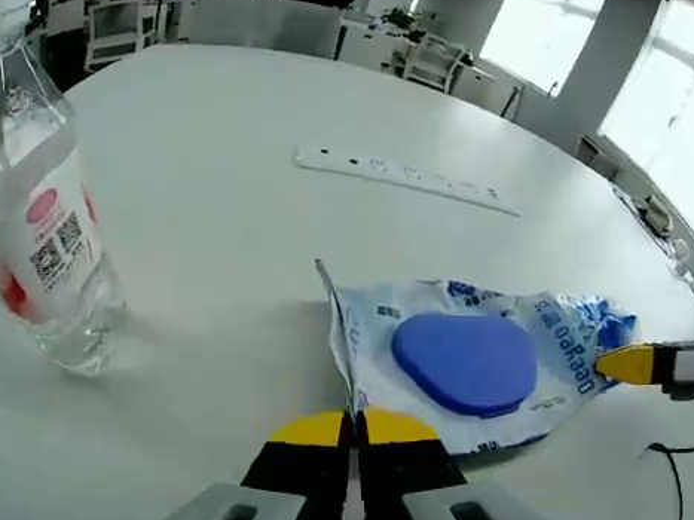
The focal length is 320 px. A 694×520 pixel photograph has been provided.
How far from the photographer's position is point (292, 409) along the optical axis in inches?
5.61

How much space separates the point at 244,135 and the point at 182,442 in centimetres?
29.7

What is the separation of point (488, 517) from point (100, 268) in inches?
5.98

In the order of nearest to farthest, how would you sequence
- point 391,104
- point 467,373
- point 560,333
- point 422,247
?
point 467,373 < point 560,333 < point 422,247 < point 391,104

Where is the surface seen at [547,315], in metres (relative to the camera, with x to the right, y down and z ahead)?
(0.160, 0.043, 0.211)

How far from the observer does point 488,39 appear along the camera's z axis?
312.7 cm

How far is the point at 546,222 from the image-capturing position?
1.275ft

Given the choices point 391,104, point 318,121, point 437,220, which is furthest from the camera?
point 391,104

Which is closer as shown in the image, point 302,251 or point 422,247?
point 302,251

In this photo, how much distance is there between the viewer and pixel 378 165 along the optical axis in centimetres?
33.6

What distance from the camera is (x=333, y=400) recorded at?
15.2 cm

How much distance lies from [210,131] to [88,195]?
0.504ft

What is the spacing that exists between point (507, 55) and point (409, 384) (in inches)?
164.48

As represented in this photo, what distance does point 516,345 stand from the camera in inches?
7.65

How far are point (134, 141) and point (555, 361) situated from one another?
1.433ft

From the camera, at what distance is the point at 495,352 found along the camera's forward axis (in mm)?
185

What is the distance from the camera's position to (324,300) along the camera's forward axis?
0.194 metres

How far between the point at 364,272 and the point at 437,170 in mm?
224

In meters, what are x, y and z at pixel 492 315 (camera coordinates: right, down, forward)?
(0.108, 0.041, 0.213)

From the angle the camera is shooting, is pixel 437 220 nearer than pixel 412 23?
Yes

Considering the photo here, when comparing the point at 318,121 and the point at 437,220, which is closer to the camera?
the point at 437,220

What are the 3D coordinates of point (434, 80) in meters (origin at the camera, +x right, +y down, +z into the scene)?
(0.866, -1.807, 2.705)

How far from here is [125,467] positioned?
9.4cm
